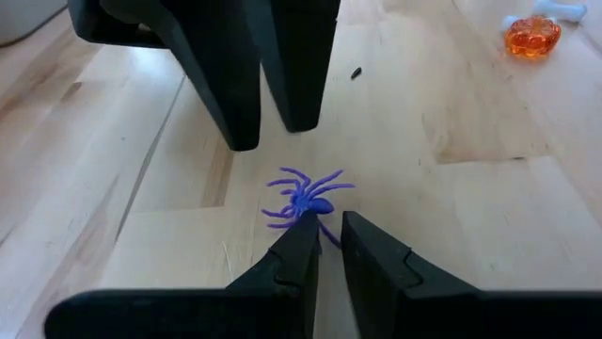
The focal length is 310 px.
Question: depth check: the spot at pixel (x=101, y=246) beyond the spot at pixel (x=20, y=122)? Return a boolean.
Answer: false

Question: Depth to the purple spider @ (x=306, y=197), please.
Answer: 0.120 m

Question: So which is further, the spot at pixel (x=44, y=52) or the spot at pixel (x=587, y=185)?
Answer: the spot at pixel (x=44, y=52)

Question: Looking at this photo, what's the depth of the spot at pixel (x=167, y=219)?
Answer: 0.126 m

